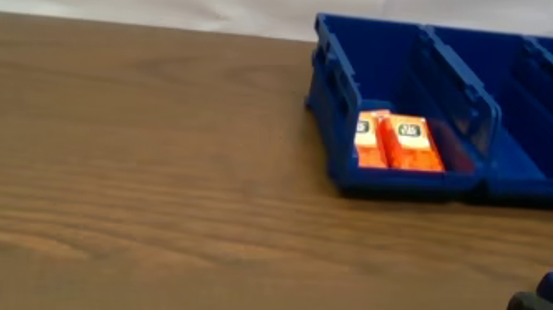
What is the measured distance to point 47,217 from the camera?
0.333 metres

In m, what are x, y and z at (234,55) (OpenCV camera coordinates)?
(-0.045, -0.106, 0.567)

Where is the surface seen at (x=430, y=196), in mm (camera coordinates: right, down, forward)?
(113, 30, 412)

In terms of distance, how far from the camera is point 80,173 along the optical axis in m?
0.373

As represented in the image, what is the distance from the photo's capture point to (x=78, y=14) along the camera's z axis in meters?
0.578

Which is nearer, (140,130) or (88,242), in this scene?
(88,242)

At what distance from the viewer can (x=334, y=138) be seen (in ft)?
1.341

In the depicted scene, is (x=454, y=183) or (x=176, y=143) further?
(x=176, y=143)

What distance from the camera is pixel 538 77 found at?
1.565 ft

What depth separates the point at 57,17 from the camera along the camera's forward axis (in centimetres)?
57.8

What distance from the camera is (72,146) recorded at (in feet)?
1.300

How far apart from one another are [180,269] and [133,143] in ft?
0.435

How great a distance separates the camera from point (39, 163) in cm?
37.4

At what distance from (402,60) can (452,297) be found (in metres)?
0.234

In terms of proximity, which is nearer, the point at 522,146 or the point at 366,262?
the point at 366,262

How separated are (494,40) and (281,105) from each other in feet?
0.663

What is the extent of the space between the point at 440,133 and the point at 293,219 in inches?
5.55
